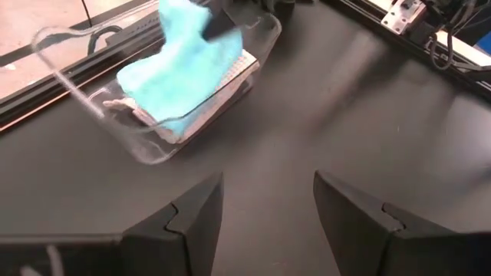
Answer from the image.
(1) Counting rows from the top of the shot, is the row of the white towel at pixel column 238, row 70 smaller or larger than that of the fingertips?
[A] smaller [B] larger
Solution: [A]
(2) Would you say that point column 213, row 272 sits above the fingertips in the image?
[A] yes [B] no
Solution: [B]
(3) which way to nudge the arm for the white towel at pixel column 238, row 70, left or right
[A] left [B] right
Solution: [A]
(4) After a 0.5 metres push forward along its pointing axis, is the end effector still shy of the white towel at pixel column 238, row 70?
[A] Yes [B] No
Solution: [B]
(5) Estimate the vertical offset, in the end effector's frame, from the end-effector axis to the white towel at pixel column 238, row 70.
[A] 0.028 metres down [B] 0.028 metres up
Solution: [B]
